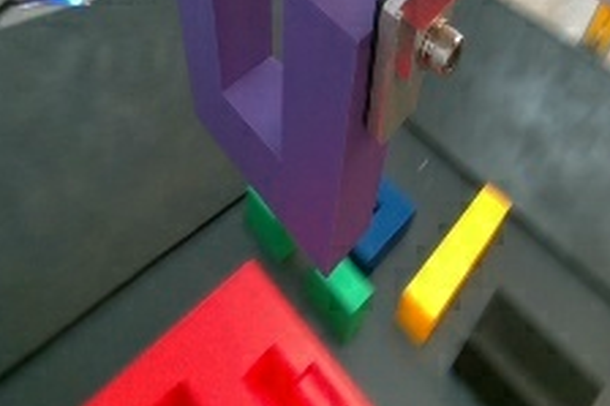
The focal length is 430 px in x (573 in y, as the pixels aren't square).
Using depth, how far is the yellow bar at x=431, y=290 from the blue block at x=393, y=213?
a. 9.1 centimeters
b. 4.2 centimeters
a
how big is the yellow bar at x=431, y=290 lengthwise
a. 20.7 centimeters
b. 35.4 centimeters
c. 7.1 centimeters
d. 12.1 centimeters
a
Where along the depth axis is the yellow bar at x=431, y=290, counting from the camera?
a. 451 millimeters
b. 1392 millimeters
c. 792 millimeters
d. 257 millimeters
a
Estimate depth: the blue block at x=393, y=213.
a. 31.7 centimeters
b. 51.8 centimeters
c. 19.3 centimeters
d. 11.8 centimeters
b
